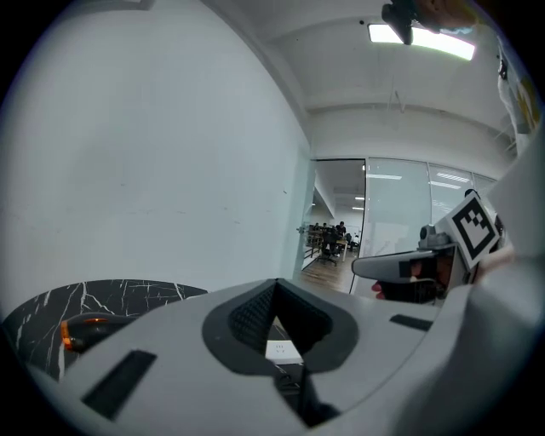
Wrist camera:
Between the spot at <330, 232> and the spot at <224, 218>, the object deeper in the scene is the spot at <330, 232>.
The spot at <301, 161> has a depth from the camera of 174cm.
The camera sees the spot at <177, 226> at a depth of 51cm.
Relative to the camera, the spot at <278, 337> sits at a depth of 27cm.
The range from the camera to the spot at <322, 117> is 202cm.
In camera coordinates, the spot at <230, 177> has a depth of 75cm.
